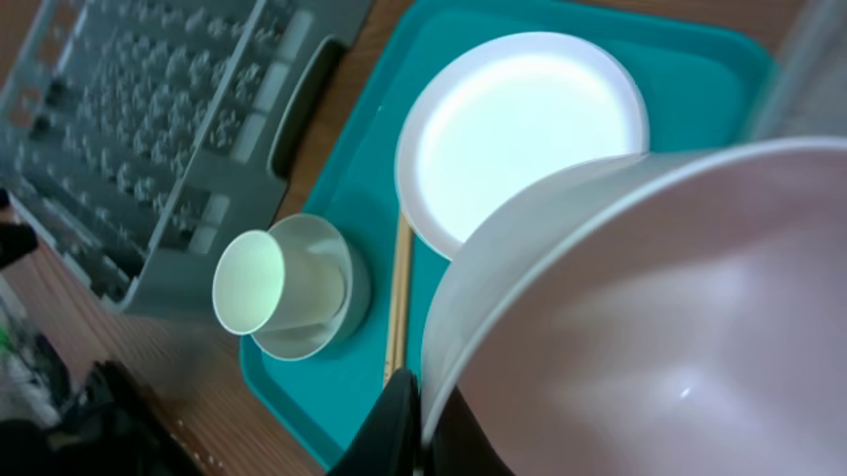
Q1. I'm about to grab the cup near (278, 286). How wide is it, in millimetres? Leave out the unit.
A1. 67

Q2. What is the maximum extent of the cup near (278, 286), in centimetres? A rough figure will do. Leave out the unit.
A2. 10

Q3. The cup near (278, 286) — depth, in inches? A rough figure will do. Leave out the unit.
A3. 12

